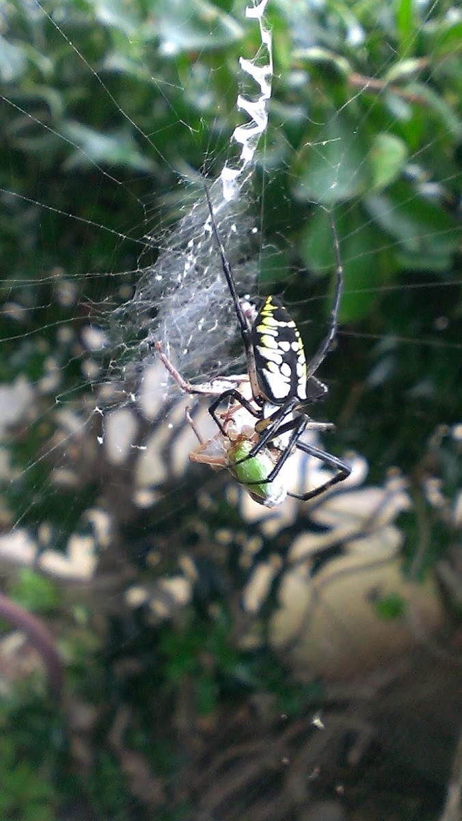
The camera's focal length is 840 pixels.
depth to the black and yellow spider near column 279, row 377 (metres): 0.154
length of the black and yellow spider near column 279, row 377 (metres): 0.060
